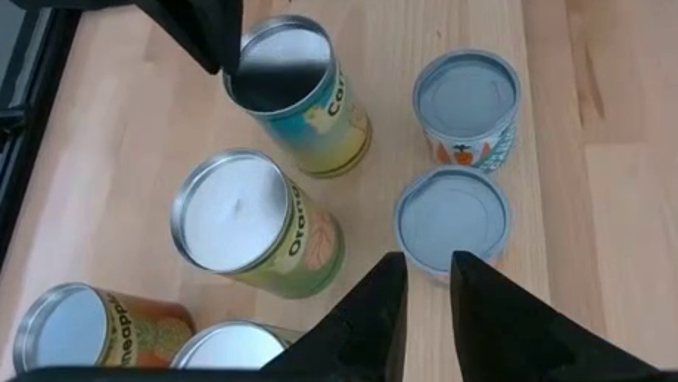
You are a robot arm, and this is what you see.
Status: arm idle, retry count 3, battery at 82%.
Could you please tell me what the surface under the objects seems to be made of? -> Wood
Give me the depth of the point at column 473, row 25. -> 36.5 centimeters
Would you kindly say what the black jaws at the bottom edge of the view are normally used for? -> Gripping and picking up objects
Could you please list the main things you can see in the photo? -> Several cans, lidded containers, black gripper, wooden surface
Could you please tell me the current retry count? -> The retry count is 3.
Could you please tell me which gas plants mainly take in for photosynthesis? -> Carbon dioxide
